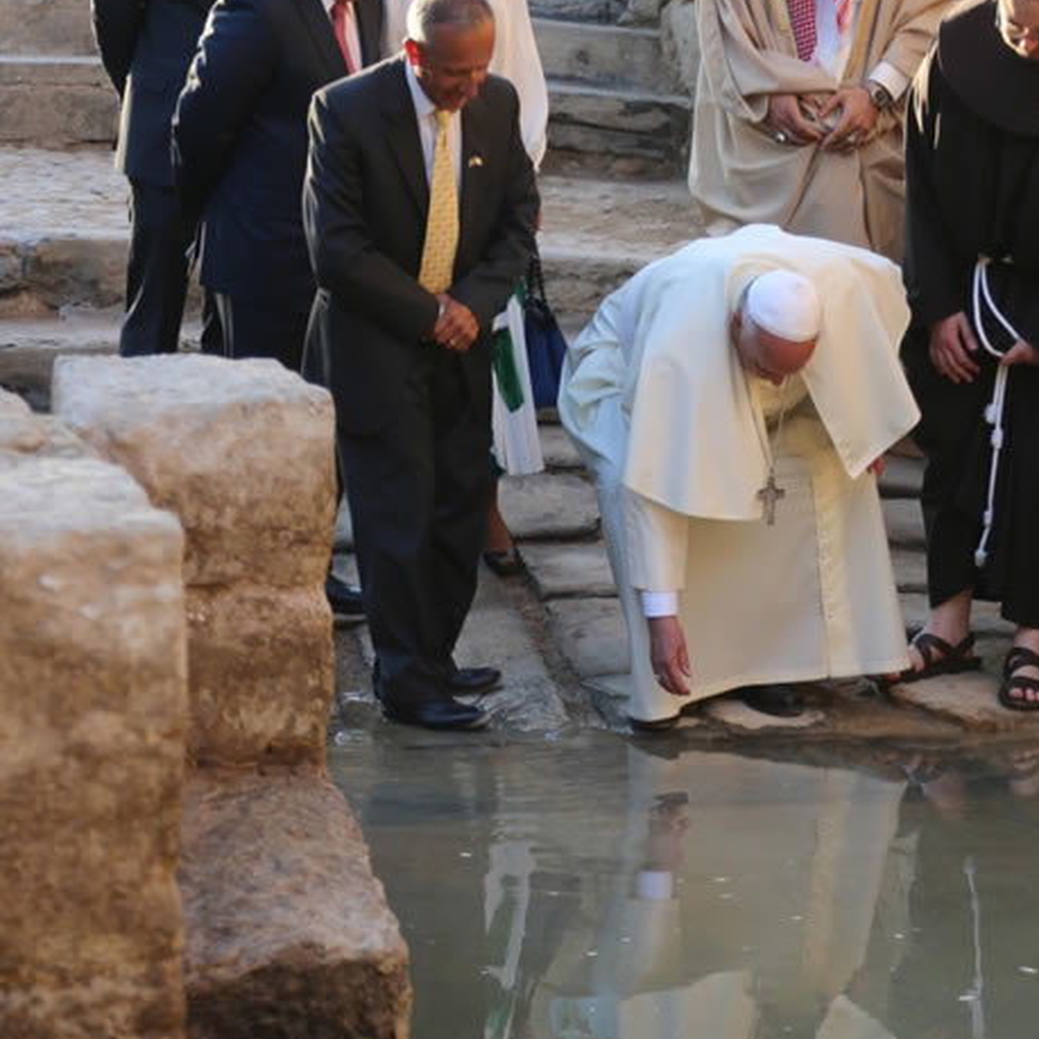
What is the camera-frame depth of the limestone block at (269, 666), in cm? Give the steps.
Edges: (260, 587), (260, 769)
True size across the line of sight ≈ 28.4 cm
Size in the image = 769 - 587 = 182 px
Focal length ≈ 2790 px
Distance = focal length × true size / size in the image = 2790 × 28.4 / 182 = 435.4 cm
